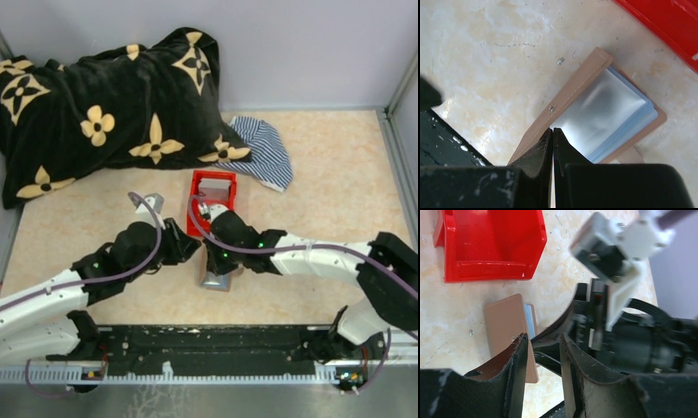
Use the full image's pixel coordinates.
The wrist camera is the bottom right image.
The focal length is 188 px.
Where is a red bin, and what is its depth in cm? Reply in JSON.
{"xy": [490, 271], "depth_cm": 23.5}
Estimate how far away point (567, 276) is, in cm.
37.0
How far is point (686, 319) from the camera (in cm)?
15.8
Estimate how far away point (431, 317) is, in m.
0.23
